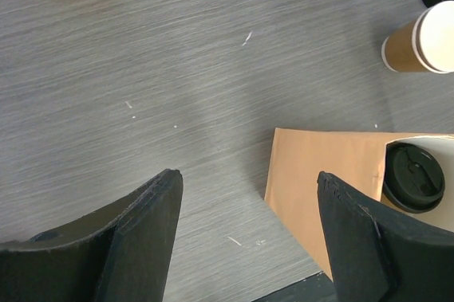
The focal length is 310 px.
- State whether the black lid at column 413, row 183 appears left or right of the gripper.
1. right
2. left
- 1
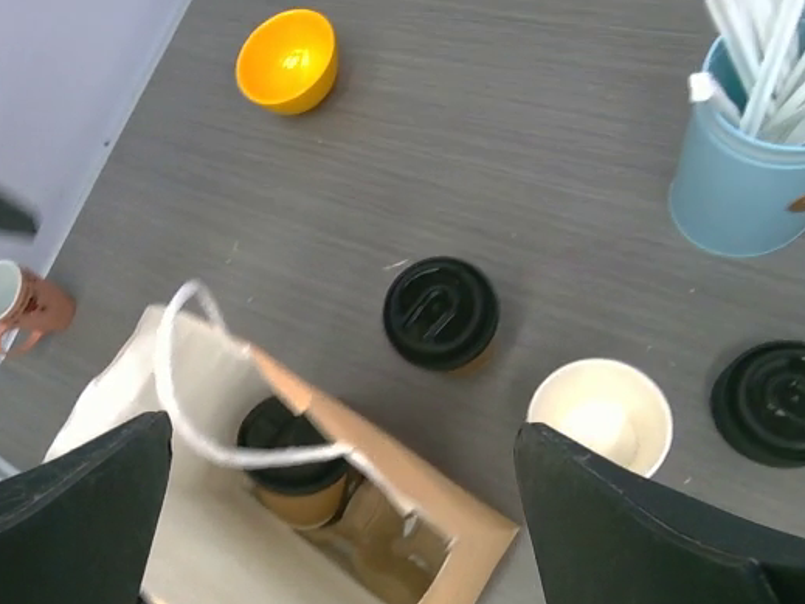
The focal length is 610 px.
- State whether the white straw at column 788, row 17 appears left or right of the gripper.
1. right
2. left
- 1
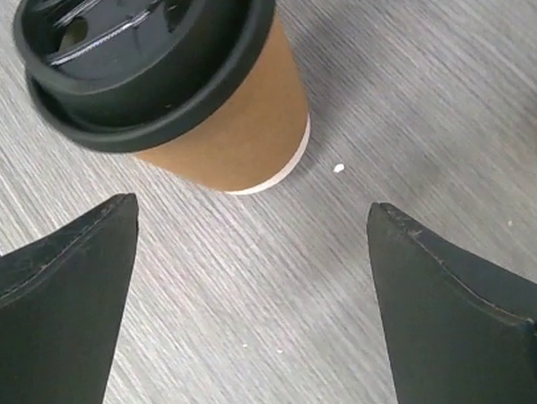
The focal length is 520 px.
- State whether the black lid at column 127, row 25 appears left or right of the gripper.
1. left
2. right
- 1
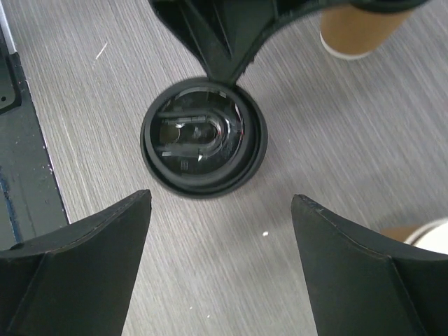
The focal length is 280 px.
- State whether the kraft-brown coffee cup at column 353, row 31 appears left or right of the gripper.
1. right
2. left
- 1
